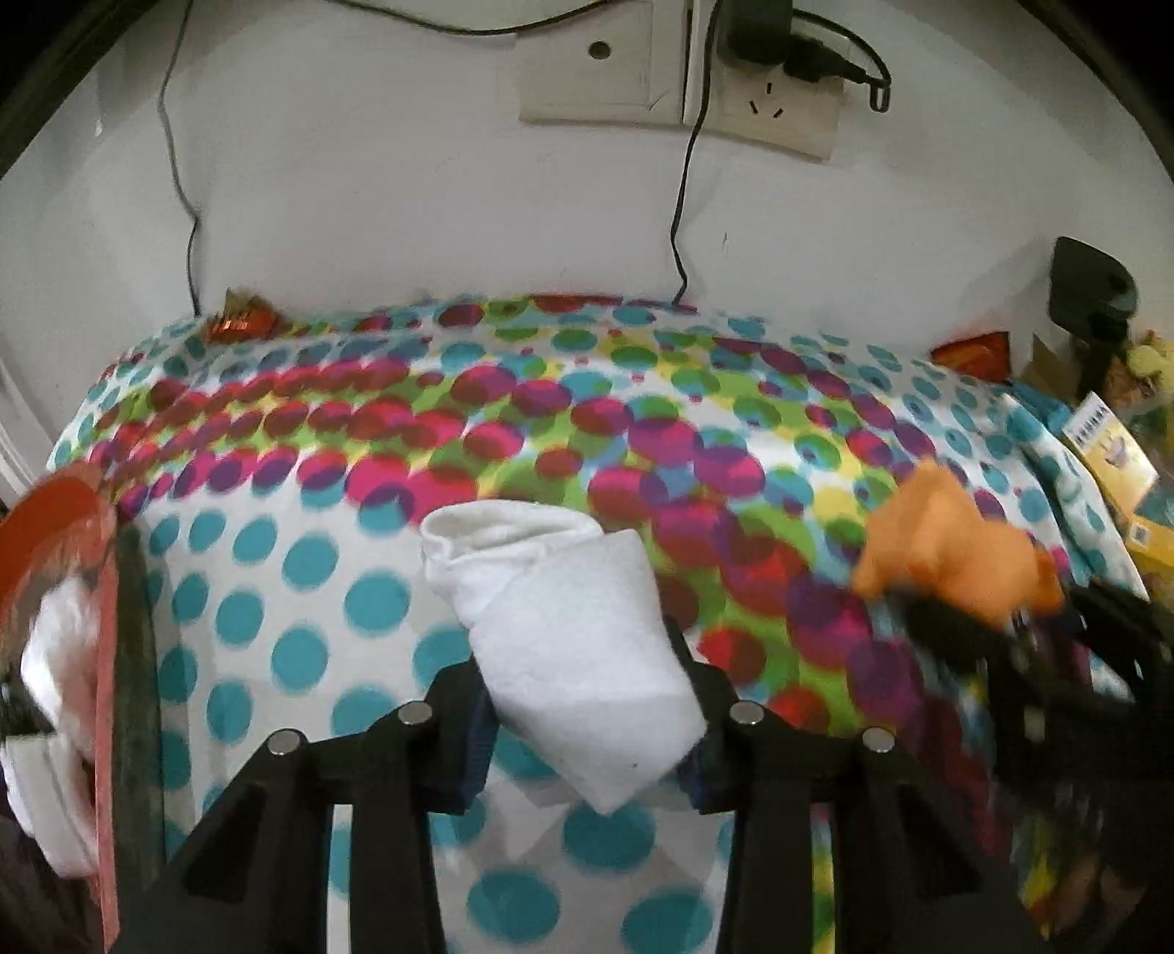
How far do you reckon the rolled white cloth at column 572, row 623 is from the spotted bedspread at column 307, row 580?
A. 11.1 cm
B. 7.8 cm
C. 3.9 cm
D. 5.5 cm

A

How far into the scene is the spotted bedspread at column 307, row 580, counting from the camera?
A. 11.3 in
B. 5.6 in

B

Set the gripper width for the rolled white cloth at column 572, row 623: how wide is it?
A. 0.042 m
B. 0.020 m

A

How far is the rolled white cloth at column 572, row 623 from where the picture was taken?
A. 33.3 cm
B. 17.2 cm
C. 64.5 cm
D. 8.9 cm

D

